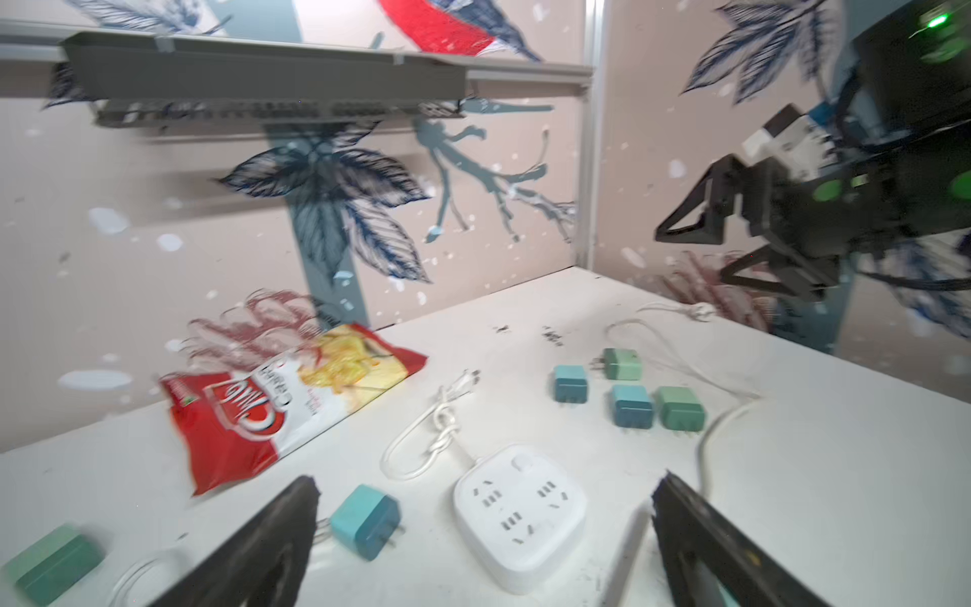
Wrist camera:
Lining the jaws up with the teal plug at 365,519 requires a translation of 9.7 centimeters to the left and 19.9 centimeters down.
To be level with the teal plug at 365,519, the gripper must still advance 11.8 centimeters.
The distance between the lens and the white round socket block at 521,504 is 28.9 centimeters.
To line the gripper up with the white round socket block at 521,504, it needs to move 3.4 centimeters to the right.
